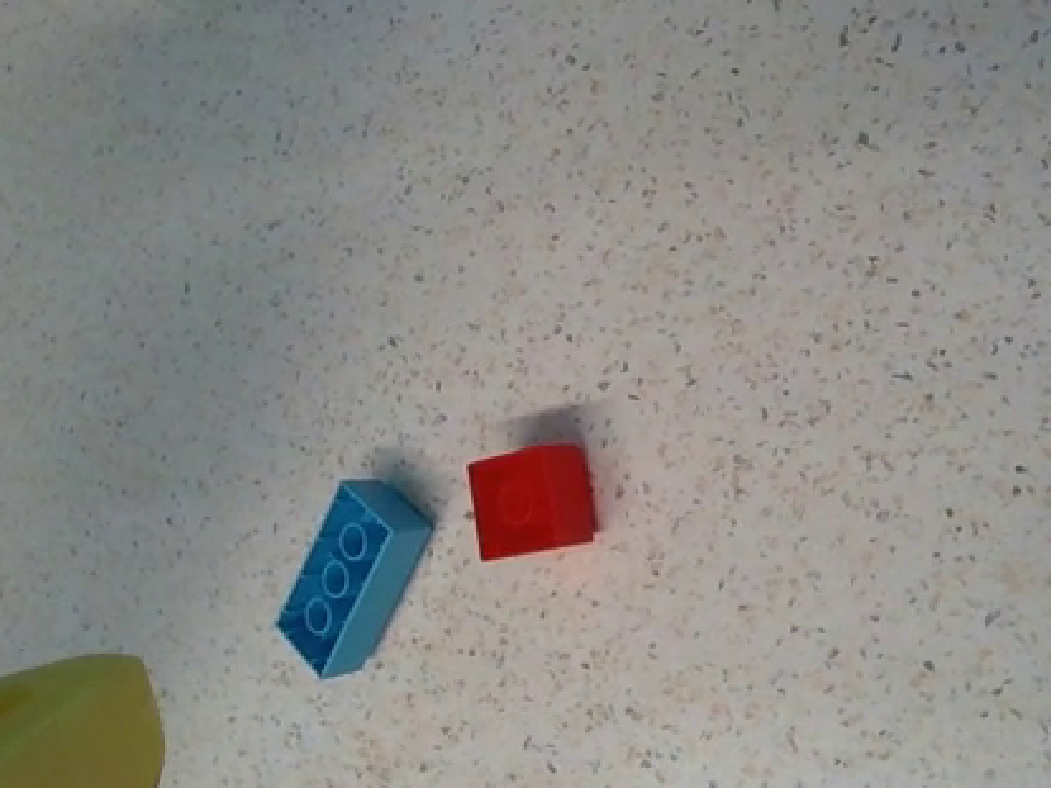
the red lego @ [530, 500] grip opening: 4 cm
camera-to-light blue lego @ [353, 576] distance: 35 cm
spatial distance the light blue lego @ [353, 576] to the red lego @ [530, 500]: 9 cm
